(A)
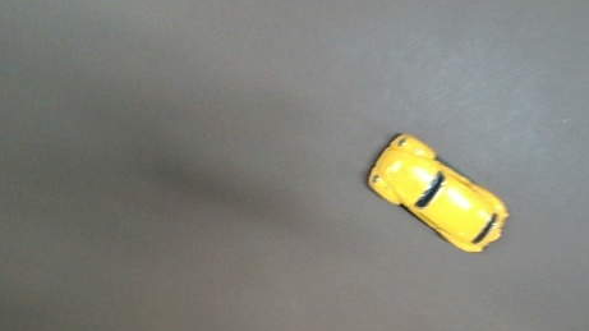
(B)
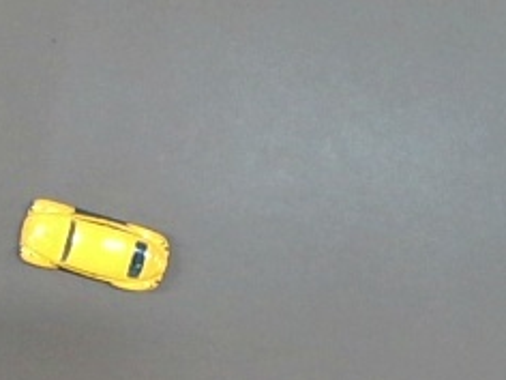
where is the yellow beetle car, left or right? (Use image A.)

right

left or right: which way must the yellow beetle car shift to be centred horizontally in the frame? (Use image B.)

right

